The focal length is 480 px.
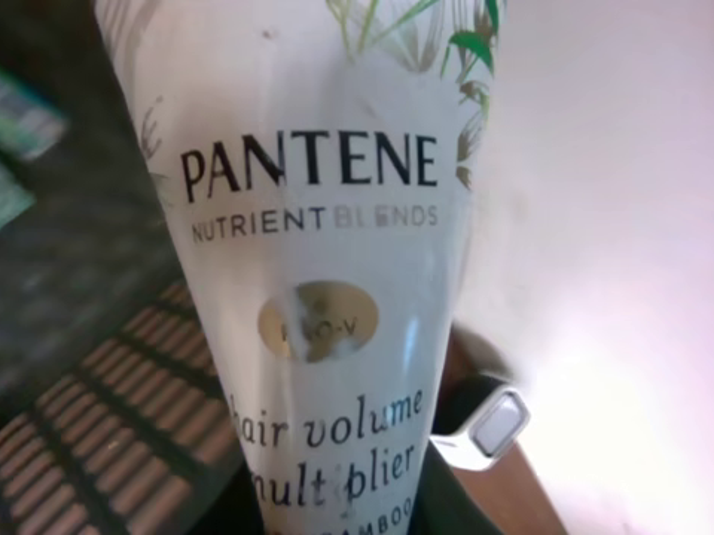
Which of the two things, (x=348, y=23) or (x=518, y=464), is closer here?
(x=348, y=23)

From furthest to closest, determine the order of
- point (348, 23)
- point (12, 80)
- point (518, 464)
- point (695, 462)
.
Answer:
point (518, 464) > point (695, 462) > point (12, 80) > point (348, 23)

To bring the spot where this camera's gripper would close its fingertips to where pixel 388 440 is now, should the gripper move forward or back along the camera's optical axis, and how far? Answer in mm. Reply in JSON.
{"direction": "back", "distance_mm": 28}

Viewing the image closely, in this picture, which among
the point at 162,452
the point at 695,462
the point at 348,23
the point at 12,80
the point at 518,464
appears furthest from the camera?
the point at 518,464

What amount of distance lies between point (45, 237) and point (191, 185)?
344 millimetres

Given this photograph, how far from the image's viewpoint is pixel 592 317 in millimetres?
535

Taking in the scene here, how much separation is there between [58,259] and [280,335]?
353 mm

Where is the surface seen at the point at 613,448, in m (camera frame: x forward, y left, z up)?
(0.671, -0.356, -0.251)

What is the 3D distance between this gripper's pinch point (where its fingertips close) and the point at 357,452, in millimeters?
31

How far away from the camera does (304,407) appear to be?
0.06 meters

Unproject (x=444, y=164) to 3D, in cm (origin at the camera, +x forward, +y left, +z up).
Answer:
(6.9, -1.2, 1.5)

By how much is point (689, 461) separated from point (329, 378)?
71.1 cm

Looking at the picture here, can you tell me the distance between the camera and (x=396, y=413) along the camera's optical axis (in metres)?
0.07

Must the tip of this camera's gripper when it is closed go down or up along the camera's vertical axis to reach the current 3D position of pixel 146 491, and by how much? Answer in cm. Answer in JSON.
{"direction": "down", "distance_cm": 6.4}

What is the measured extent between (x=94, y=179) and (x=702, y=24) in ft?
1.42

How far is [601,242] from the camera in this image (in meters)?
0.46

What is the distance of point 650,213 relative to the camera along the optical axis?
16.30 inches

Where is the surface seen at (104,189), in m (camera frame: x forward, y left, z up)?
(0.367, 0.194, 0.060)

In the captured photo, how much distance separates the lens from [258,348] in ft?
0.21

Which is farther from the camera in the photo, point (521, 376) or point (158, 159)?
point (521, 376)

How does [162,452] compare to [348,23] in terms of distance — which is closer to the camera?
[348,23]

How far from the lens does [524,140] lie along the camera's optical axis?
1.451 ft

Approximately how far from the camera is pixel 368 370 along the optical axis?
65 millimetres

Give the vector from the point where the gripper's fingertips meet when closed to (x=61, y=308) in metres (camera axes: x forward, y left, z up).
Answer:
(0.254, 0.215, 0.004)

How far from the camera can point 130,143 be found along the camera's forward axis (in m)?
0.38

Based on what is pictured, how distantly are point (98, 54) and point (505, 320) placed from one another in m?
0.52

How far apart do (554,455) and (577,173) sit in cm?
54.2
